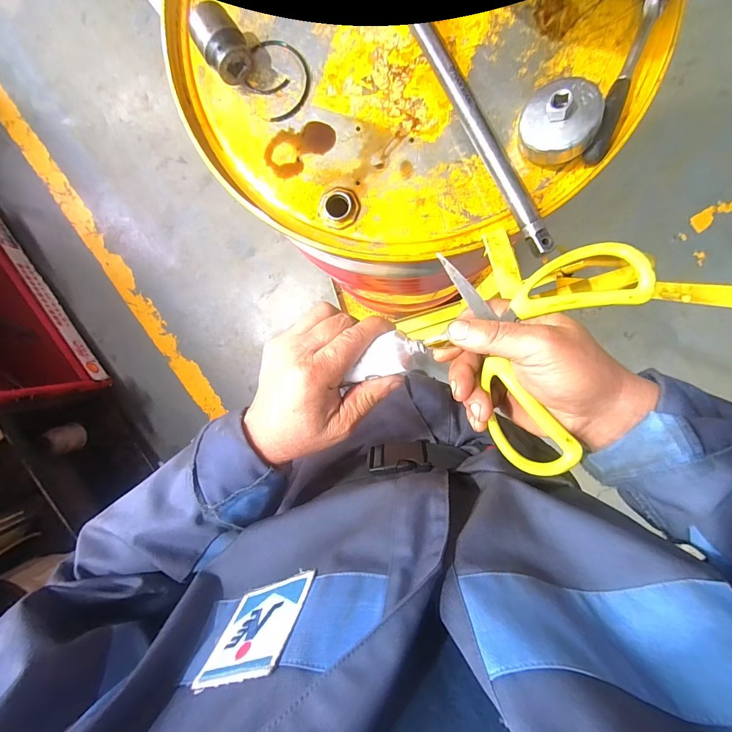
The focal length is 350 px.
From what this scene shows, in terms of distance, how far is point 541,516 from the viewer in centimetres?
23.2

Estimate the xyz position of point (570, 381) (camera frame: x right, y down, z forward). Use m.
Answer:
(0.122, 0.009, 0.209)

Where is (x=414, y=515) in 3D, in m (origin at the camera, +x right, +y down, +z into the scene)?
(0.033, 0.101, 0.238)

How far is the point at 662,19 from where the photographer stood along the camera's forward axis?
0.370 metres

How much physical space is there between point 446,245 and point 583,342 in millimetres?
237

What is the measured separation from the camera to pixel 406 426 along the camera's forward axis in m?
0.369

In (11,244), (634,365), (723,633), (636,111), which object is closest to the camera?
(723,633)

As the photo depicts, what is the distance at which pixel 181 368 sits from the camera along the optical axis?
1419mm

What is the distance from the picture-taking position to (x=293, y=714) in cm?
14.0

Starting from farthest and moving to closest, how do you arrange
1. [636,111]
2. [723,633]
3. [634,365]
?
[634,365] > [636,111] > [723,633]

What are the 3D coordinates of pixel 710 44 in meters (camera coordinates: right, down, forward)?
(1.097, -1.024, 1.120)

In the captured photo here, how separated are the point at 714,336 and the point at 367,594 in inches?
64.16

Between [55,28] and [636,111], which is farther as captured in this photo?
[55,28]

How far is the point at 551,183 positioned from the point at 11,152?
2.048 m

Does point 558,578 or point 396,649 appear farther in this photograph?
point 558,578

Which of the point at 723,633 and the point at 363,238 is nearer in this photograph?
the point at 723,633

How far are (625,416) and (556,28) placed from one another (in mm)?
441

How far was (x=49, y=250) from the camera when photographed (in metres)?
1.448

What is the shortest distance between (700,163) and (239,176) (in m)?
1.545

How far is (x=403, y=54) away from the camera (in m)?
0.408

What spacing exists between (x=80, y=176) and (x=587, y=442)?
1957 mm

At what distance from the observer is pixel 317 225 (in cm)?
42.7

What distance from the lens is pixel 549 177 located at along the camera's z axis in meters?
0.396
